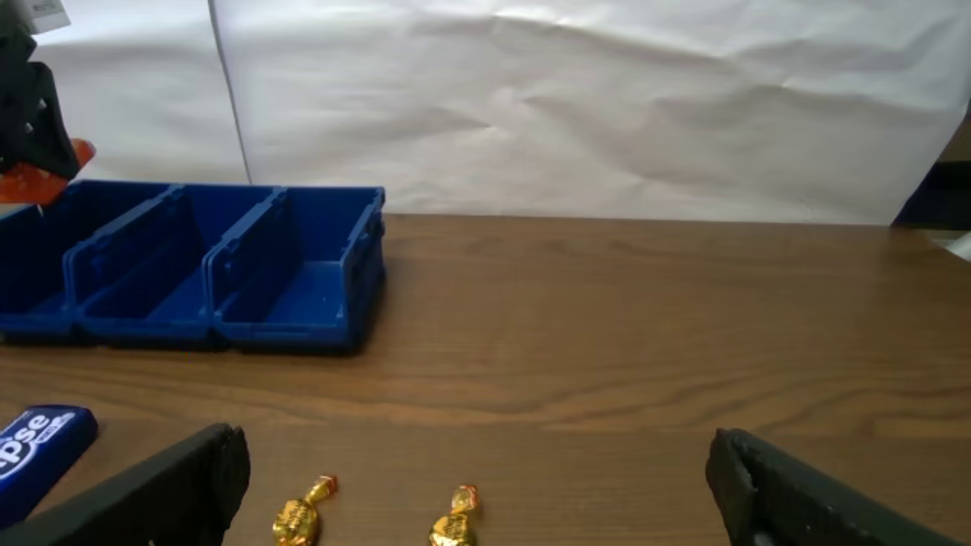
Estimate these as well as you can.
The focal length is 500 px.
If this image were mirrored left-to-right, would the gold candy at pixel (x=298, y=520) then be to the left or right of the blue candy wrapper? left
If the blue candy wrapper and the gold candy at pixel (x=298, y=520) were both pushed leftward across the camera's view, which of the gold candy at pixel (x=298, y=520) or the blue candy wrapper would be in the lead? the blue candy wrapper
